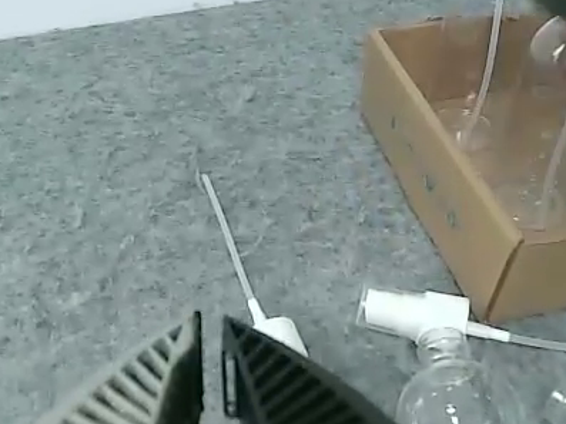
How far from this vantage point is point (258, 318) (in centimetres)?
28.7

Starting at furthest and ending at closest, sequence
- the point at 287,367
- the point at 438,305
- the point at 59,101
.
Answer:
1. the point at 59,101
2. the point at 438,305
3. the point at 287,367

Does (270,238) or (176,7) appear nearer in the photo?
(270,238)

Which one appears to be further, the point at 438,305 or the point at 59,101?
the point at 59,101

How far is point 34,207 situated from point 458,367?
23.0cm

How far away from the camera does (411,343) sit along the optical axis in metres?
0.28

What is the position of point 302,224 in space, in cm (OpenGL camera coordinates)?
(1.0, -0.6, -33.1)

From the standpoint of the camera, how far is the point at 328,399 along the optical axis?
0.10 meters

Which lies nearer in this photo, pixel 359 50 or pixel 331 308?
pixel 331 308

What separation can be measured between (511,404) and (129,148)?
0.809 ft

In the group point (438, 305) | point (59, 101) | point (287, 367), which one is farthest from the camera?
point (59, 101)

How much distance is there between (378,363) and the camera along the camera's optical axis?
27.5 centimetres

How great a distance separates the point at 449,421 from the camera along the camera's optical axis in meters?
0.24

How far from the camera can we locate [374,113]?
14.87 inches

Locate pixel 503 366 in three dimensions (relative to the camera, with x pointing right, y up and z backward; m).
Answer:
(0.088, -0.062, -0.258)

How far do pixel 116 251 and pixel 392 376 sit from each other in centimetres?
14.7

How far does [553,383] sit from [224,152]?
0.692 ft

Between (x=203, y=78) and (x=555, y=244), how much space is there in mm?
258

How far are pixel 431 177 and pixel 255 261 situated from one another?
94 millimetres

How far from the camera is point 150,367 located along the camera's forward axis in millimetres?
110

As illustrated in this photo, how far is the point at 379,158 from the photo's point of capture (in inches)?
14.49

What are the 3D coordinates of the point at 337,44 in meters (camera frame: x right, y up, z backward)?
(0.038, 0.117, -0.454)

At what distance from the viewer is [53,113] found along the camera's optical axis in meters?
0.40
